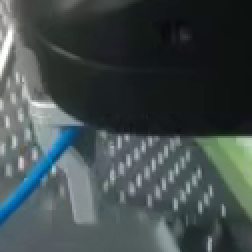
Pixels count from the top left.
Seen from the camera, of the point at (246, 145) and the point at (104, 217) the further one is the point at (246, 145).
Seen from the camera, of the point at (248, 178) and the point at (113, 164) the further one is the point at (248, 178).
Seen from the camera, of the point at (205, 157) and the point at (205, 234) the further one is the point at (205, 157).
Judging by eye, the point at (222, 238) is 37.0 cm from the camera.
distance from the point at (205, 234) to the point at (246, 145) is roughly 16.8 cm
In the real scene, the point at (222, 238) and the point at (205, 157) are separated by 10.1 cm, point to point.
